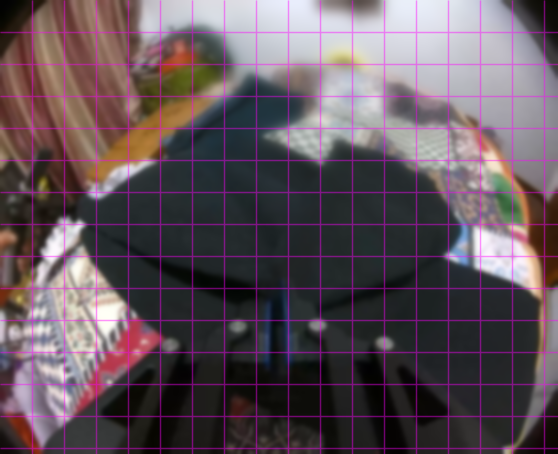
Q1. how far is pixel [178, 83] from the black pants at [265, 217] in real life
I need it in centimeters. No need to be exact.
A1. approx. 156 cm

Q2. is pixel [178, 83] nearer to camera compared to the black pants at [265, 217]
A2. no

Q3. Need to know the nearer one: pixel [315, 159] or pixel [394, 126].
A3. pixel [315, 159]

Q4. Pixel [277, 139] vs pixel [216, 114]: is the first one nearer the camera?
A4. yes

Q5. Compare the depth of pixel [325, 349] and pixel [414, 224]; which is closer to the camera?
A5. pixel [325, 349]

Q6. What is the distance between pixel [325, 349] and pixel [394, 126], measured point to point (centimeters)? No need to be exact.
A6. approx. 46 cm

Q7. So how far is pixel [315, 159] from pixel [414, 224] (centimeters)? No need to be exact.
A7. approx. 16 cm

